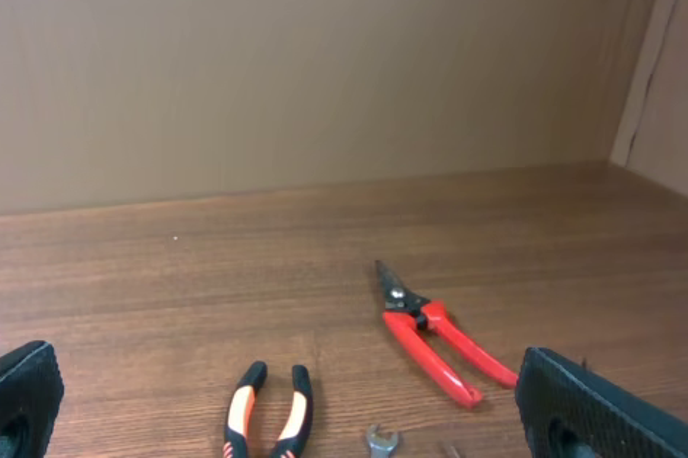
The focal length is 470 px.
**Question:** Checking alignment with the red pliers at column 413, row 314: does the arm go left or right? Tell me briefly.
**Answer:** Going by the photo, right.

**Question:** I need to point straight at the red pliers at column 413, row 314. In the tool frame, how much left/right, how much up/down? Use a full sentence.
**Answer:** It's 10.2cm to the right and 17.9cm down in the gripper's frame.

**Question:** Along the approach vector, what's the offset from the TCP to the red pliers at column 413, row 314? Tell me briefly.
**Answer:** About 24.0cm along the axis.

